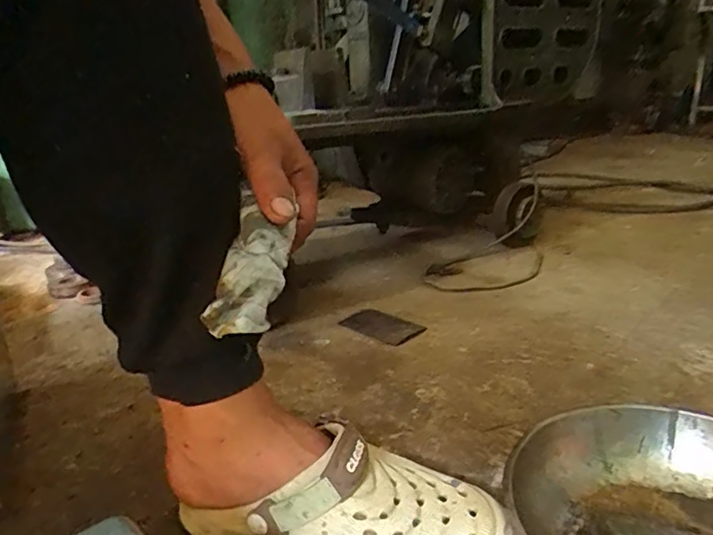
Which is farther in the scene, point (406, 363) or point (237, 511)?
point (406, 363)

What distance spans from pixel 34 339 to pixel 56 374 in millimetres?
160

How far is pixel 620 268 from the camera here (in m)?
1.015

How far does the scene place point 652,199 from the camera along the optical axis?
156.0 centimetres

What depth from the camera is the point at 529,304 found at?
0.863 metres

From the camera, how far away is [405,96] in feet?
3.974

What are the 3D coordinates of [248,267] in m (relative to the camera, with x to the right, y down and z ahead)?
(-0.064, 0.000, 0.326)

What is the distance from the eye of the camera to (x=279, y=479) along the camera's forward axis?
37.0 cm

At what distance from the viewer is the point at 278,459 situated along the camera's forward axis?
0.372m

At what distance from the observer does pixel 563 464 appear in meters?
0.452

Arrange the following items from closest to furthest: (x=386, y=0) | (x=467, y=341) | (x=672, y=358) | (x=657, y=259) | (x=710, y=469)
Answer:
(x=710, y=469)
(x=672, y=358)
(x=467, y=341)
(x=657, y=259)
(x=386, y=0)

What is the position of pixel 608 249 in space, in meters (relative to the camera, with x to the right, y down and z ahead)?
(0.513, -0.036, 1.120)

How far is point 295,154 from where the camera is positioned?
38.8cm

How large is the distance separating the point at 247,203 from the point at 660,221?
120.3 cm

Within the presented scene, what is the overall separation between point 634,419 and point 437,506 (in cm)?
20.9

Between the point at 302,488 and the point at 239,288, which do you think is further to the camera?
the point at 302,488

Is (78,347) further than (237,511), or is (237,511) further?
(78,347)

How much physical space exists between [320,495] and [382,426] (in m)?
0.234

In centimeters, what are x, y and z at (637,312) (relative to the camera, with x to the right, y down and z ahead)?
(40.9, 6.5, 80.2)

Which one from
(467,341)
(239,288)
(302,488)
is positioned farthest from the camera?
(467,341)

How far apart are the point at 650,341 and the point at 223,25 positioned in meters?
0.626

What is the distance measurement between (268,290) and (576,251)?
969 millimetres

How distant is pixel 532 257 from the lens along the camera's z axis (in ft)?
3.562
